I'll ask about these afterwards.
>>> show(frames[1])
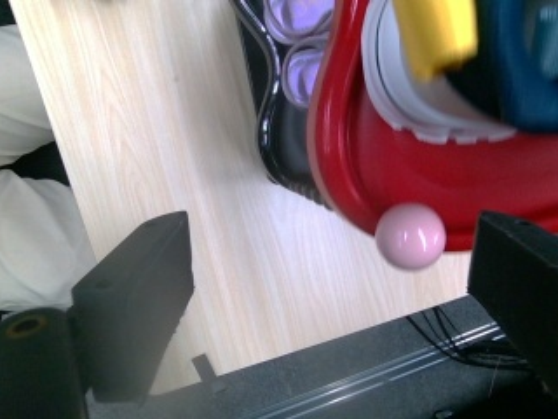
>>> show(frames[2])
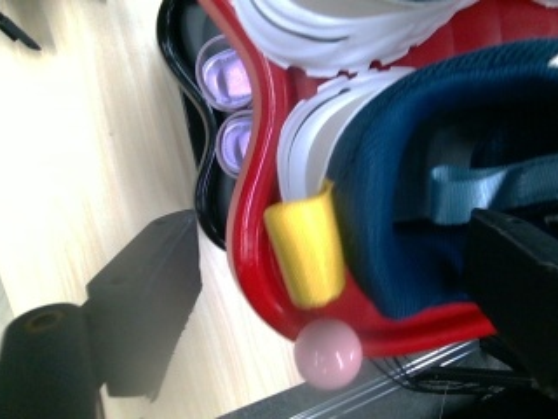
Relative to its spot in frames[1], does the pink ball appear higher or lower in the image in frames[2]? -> lower
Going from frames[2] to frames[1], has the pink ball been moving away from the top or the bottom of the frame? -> the bottom
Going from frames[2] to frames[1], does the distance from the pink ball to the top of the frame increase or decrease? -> decrease
